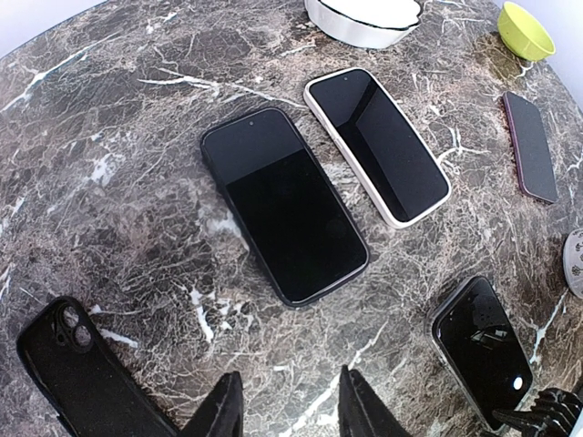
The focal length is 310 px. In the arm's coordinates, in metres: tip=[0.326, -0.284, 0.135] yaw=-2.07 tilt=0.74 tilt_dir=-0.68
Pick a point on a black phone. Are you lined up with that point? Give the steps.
Black phone: at (476, 343)
Going straight down, the gripper lands at: (263, 348)
Offset right in the picture ~ 0.174 m
Offset up in the picture ~ -0.014 m
Picture right, in the arm's axes = (cos(yaw), sin(yaw)) = (cos(-2.07), sin(-2.07)) = (-0.479, -0.878)
Picture up, in the arm's axes = (-sin(yaw), cos(yaw)) = (0.878, -0.479)
Move = offset right * picture right + offset up * picture up = 0.174 * (-0.479, -0.878) + (-0.014) * (0.878, -0.479) = (-0.096, -0.146) m
Goal = tip + move = (0.326, -0.284) + (-0.096, -0.146) = (0.230, -0.430) m
Length of the move = sqrt((-0.096)**2 + (-0.146)**2) = 0.175 m
Lined up (within 0.02 m)? 0.175 >= 0.02, so no
